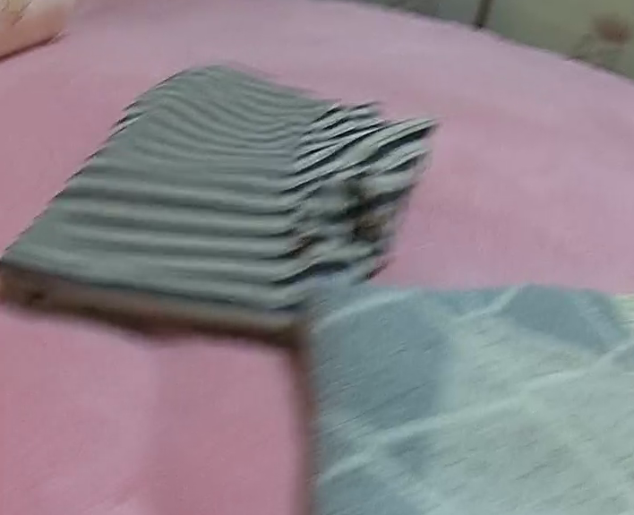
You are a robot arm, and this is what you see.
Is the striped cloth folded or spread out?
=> Folded
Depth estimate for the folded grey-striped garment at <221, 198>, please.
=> 32 cm.
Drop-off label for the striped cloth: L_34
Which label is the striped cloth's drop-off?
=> L_34
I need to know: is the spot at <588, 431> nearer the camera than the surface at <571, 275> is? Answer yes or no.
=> Yes.
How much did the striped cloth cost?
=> The photo can't show what the striped cloth cost.
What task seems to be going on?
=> Handling or sorting laundry
